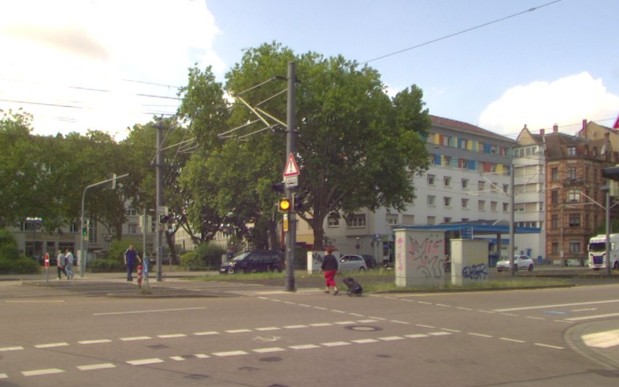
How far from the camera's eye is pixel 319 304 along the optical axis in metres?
16.2

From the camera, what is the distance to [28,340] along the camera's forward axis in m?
8.85

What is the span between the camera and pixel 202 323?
11.5 meters

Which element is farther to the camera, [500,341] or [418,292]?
[418,292]

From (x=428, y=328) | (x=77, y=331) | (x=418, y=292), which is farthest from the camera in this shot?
(x=418, y=292)

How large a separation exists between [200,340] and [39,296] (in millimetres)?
9400

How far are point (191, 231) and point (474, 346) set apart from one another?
225 feet

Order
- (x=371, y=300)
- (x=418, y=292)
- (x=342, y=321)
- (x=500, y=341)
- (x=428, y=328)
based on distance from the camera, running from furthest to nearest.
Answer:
(x=418, y=292), (x=371, y=300), (x=342, y=321), (x=428, y=328), (x=500, y=341)

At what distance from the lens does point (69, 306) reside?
13770 millimetres

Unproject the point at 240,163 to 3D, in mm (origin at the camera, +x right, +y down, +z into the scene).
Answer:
(-6166, -2576, 51199)

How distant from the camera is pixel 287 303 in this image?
15920 mm

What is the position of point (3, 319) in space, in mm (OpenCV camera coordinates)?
(-6320, 2478, 11183)

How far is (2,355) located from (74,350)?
0.98m

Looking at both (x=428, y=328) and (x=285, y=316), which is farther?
(x=285, y=316)

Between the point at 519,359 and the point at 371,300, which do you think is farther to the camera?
the point at 371,300

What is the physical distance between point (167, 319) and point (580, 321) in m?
9.81

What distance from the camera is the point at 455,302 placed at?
1791cm

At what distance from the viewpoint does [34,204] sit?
61.6m

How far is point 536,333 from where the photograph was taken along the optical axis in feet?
39.3

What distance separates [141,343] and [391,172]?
4546cm

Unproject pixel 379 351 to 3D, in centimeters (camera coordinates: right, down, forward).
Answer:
(110, 241, 911)

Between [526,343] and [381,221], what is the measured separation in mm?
65148

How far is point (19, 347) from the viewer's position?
821 centimetres
